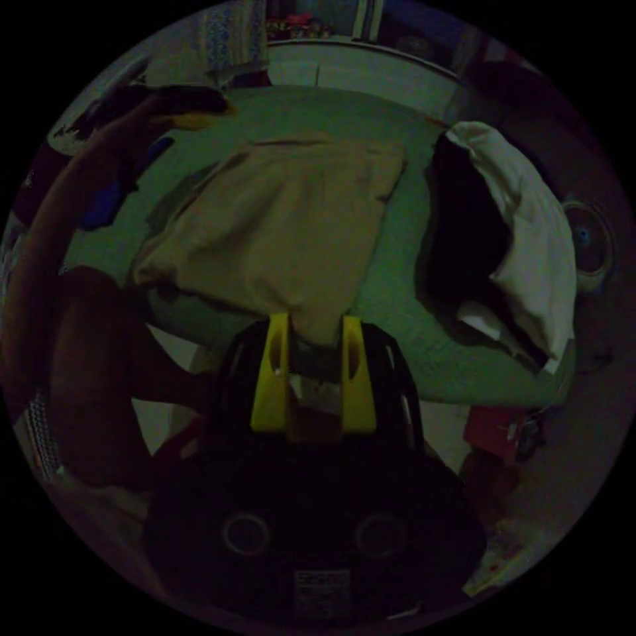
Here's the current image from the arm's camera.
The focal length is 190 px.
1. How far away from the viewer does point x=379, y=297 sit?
24.2 cm
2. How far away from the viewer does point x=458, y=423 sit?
77.6 cm
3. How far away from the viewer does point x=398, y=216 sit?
25.8 cm
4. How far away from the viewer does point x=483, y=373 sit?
24.4 cm
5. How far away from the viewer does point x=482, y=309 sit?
16.8 cm
